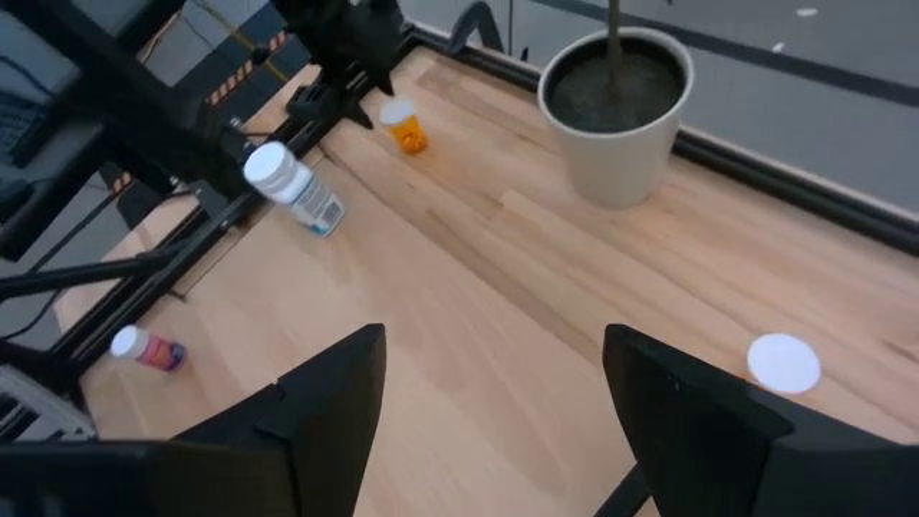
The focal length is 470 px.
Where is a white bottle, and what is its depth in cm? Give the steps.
Location: (282, 178)
Endpoints: (253, 152), (335, 225)
Size in the image = √((335 - 253)² + (225 - 152)²) = 110 px
True size ≈ 9.2 cm
Distance from the camera = focal length × true size / size in the image = 470 × 9.2 / 110 = 39.3 cm
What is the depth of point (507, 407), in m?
0.302
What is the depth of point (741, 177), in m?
0.476
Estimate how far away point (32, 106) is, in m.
0.916
